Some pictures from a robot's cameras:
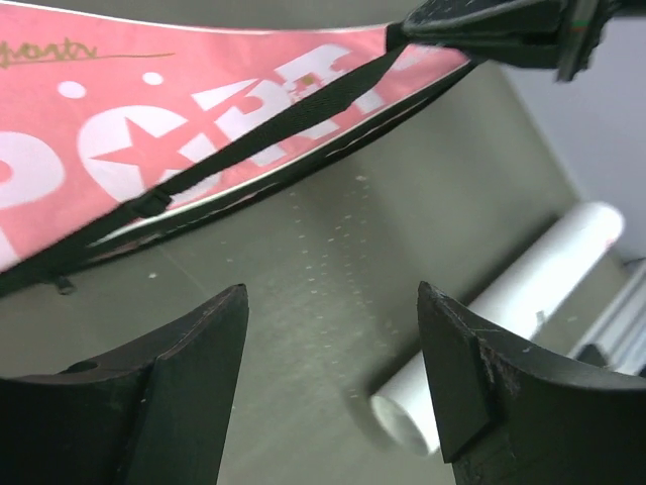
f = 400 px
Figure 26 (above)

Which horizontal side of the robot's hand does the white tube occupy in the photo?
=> right
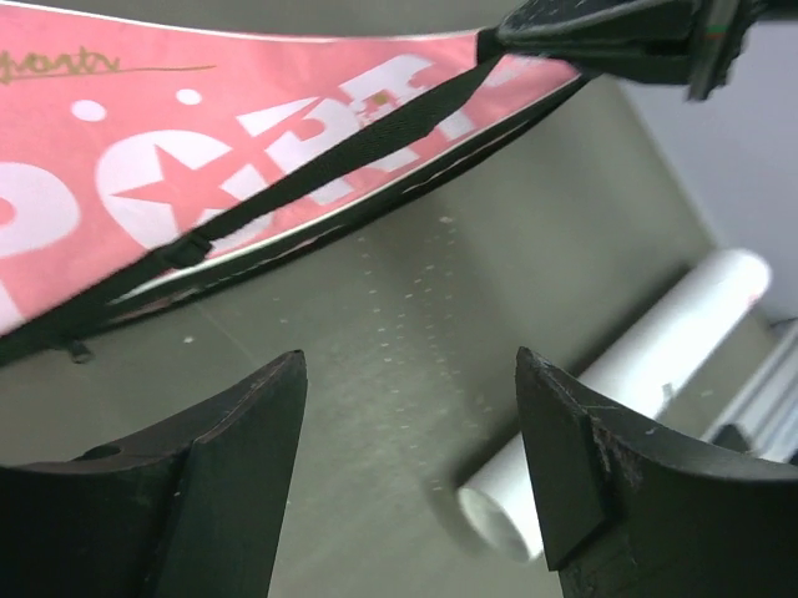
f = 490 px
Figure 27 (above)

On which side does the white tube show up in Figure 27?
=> right
